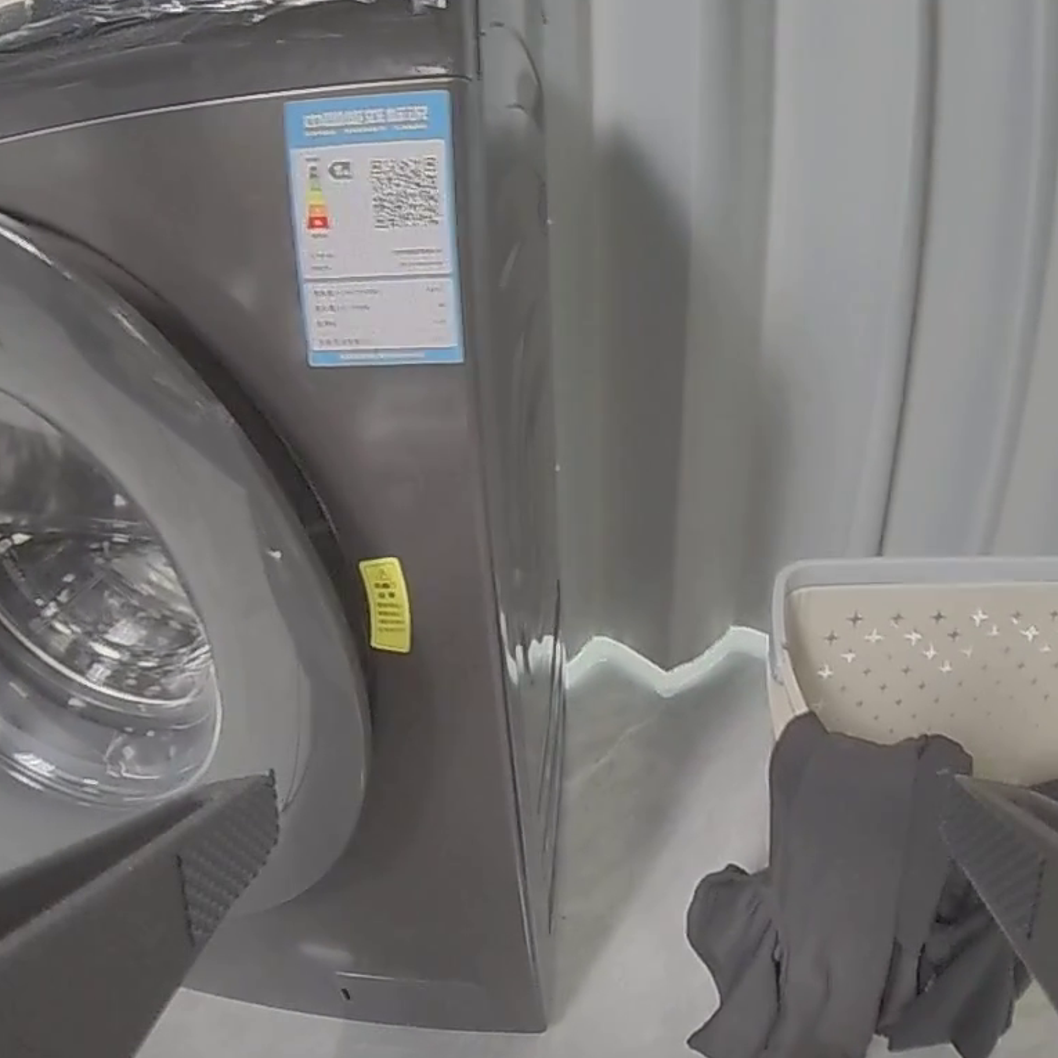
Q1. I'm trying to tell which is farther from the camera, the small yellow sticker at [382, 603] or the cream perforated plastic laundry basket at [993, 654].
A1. The cream perforated plastic laundry basket.

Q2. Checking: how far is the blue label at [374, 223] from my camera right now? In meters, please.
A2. 0.276 m.

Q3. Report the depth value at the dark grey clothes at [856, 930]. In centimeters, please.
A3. 38.3 cm.

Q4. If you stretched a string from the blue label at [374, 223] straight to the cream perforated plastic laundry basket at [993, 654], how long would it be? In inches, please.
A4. 26.0 in.

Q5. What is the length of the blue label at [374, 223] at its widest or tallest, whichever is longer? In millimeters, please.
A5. 109 mm.

